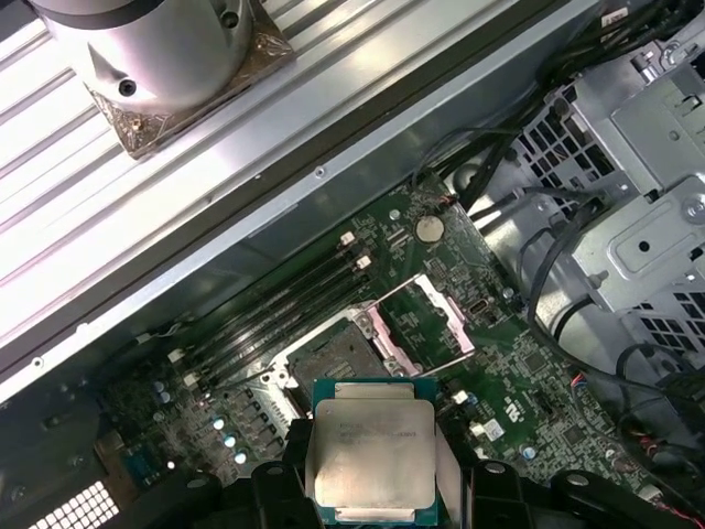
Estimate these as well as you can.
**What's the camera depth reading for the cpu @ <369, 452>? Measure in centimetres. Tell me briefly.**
Maybe 15.4 centimetres.

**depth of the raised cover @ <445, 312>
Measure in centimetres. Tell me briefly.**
32.1 centimetres from the camera.

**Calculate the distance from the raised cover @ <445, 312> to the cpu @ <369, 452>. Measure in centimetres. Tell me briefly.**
Best guess: 18.2 centimetres.

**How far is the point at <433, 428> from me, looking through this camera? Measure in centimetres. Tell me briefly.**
Maybe 15.5 centimetres.

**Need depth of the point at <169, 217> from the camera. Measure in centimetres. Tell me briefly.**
Around 35.5 centimetres.

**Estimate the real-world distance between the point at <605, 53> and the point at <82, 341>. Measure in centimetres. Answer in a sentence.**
I'd say 29.8 centimetres.

